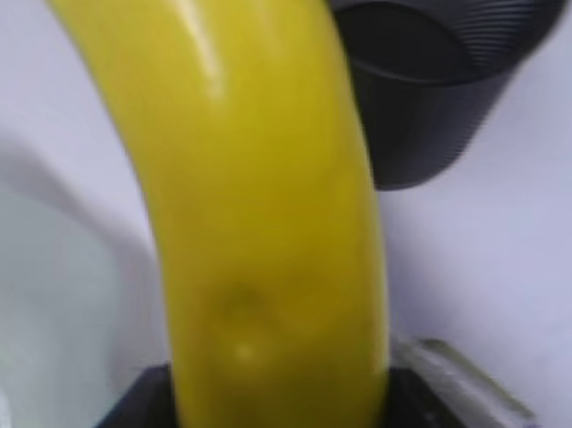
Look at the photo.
Query: Please tell me the depth of pixel [538, 220] as seen from the camera. In cm, please. Tell me briefly.
Result: The camera is separated from pixel [538, 220] by 26.3 cm.
Query: Distance of pixel [293, 365] from the lens in cm? Tell me briefly.
Result: The camera depth at pixel [293, 365] is 9.1 cm.
Query: how far away is pixel [316, 165] from the camera in this shot
In cm, please. Answer in a sentence.
Result: From where the picture was taken, pixel [316, 165] is about 8.7 cm away.
Query: Distance of pixel [147, 55] from the lens in cm? Answer in a sentence.
Result: Seen from the camera, pixel [147, 55] lies at a depth of 8.4 cm.
Query: What distance separates pixel [512, 144] from the camera in cm? Tell me briefly.
Result: Pixel [512, 144] is at a depth of 27.0 cm.
